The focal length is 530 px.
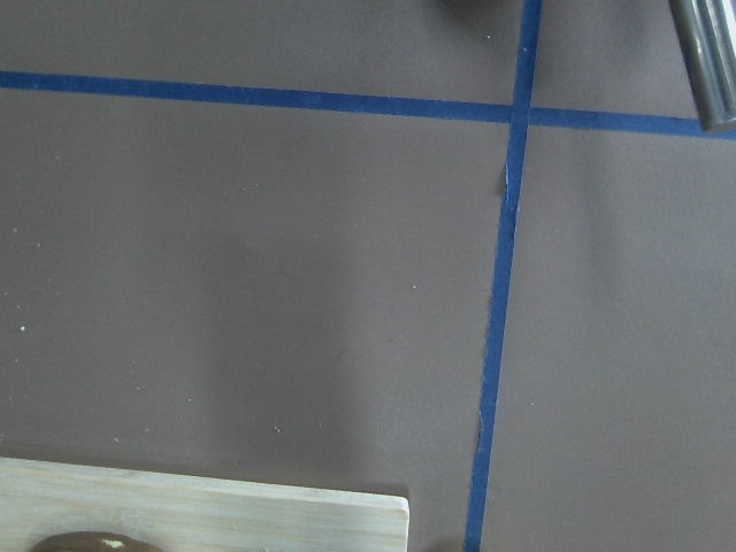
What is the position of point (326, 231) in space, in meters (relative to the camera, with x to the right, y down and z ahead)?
(-0.026, -0.025, 0.318)

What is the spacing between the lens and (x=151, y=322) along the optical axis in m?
0.331

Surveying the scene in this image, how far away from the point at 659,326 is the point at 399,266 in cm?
15.6

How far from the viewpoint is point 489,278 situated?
0.315 m

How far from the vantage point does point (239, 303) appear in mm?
326

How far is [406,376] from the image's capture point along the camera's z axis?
1.064 ft

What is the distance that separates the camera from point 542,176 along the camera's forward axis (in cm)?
30.7

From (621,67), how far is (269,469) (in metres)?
0.317

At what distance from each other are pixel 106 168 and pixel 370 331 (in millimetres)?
189

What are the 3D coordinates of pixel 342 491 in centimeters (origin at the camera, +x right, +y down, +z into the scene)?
(-1.7, 13.6, 33.3)

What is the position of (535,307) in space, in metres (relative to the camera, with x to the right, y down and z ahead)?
(0.098, 0.020, 0.315)

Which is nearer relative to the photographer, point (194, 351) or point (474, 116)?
point (474, 116)

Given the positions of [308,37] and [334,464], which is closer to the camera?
[308,37]

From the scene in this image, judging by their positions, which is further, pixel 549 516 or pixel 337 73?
pixel 549 516

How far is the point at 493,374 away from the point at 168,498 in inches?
8.39

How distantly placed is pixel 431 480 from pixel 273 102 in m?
0.248

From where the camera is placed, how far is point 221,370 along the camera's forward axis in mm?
331

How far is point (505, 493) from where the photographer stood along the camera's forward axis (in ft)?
1.078

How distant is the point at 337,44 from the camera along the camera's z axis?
30.6 cm

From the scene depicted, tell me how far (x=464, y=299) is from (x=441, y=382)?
0.053 m

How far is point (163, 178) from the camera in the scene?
32.1cm
